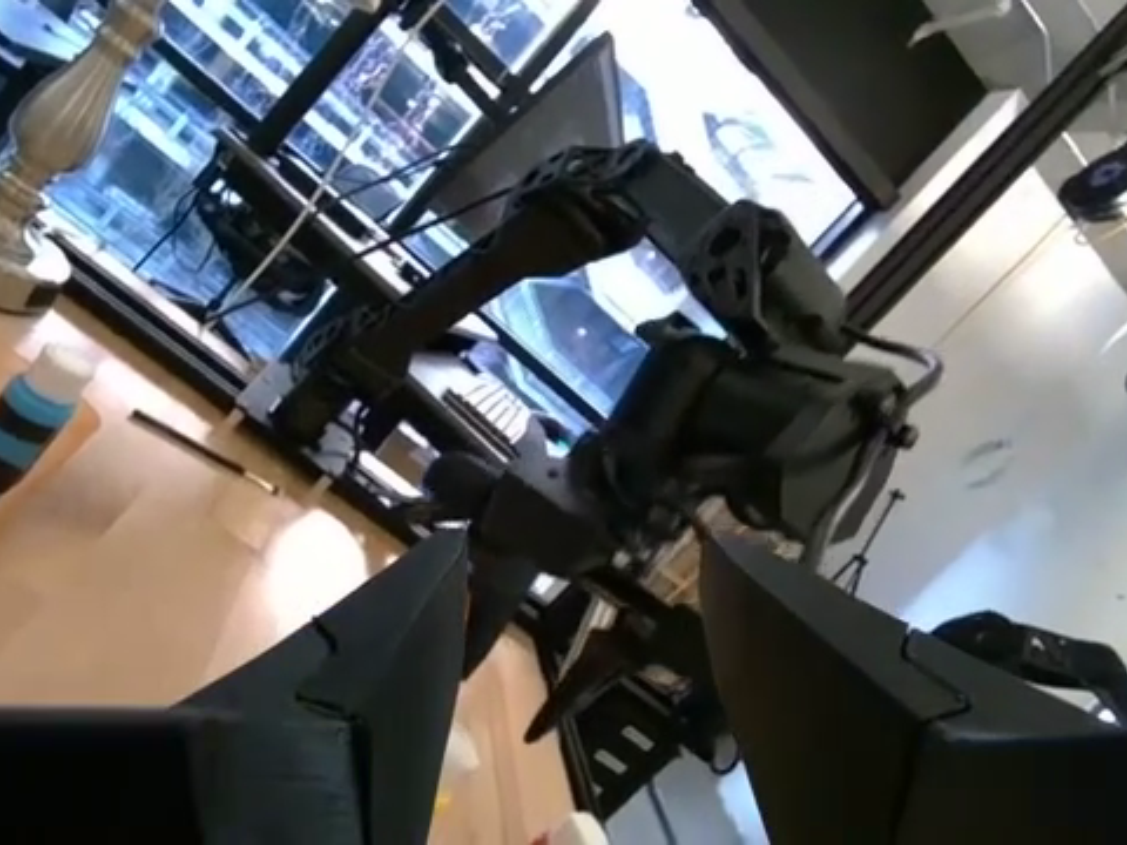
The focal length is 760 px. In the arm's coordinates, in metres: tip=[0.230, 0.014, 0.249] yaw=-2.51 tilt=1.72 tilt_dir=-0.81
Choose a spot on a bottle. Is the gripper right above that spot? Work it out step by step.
Bottle: pixel (31, 409)
Spot straight below the gripper: below the picture
Offset right in the picture ≈ -0.186 m
Offset up in the picture ≈ 0.283 m
Picture right, in the arm's axes = (cos(yaw), sin(yaw)) = (cos(-2.51), sin(-2.51)) = (-0.807, -0.590)
Picture up, in the arm's axes = (-sin(yaw), cos(yaw)) = (0.590, -0.807)
Move = offset right · picture right + offset up · picture up = -0.186 · (-0.807, -0.590) + 0.283 · (0.590, -0.807) = (0.317, -0.119) m
New position = tip + move = (0.230, 0.014) + (0.317, -0.119) = (0.547, -0.105) m
Distance to move = √(0.317² + (-0.119)²) = 0.339 m
Lined up (within 0.02 m)? 0.339 ≥ 0.02, so no
